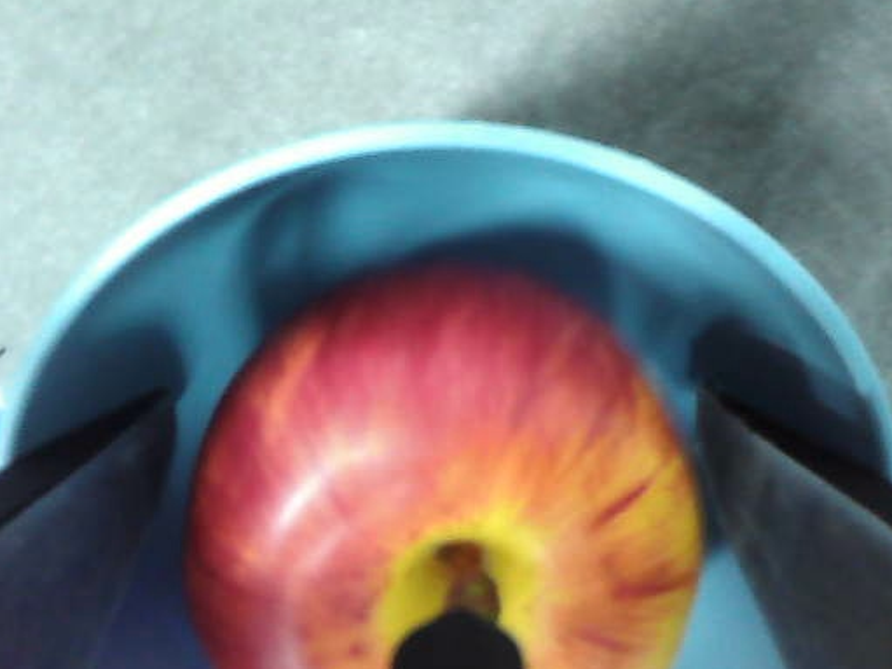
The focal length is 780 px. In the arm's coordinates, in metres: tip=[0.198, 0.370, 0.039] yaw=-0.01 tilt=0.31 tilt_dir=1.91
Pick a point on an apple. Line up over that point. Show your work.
Apple: at (446, 439)
Spot straight below the gripper: (446, 409)
Error right in the image ≈ 0.005 m
Error up in the image ≈ 0.009 m, after correcting for the viewing angle (in raw pixels, the point is below the landing spot)
Image right, in the arm's axes = (cos(yaw), sin(yaw)) = (cos(-0.01), sin(-0.01)) = (1.000, -0.010)
Image up, in the arm's axes = (-sin(yaw), cos(yaw)) = (0.010, 1.000)
Move = error right × image right + error up × image up = 0.005 × (1.000, -0.010) + 0.009 × (0.010, 1.000) = (0.005, 0.009) m
Goal = tip + move = (0.198, 0.370) + (0.005, 0.009) = (0.203, 0.379) m
Length of the move = √(0.005² + 0.009²) = 0.010 m
Lined up before the move (within 0.02 m)? 0.010 < 0.02, so yes
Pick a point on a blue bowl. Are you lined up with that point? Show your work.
Blue bowl: at (182, 296)
Spot straight below the gripper: (446, 409)
Error right in the image ≈ -0.039 m
Error up in the image ≈ 0.021 m
Image right, in the arm's axes = (cos(yaw), sin(yaw)) = (cos(-0.01), sin(-0.01)) = (1.000, -0.010)
Image up, in the arm's axes = (-sin(yaw), cos(yaw)) = (0.010, 1.000)
Move = error right × image right + error up × image up = -0.039 × (1.000, -0.010) + 0.021 × (0.010, 1.000) = (-0.039, 0.021) m
Goal = tip + move = (0.198, 0.370) + (-0.039, 0.021) = (0.159, 0.391) m
Length of the move = √((-0.039)² + 0.021²) = 0.044 m
Lined up (within 0.02 m)? 0.044 ≥ 0.02, so no
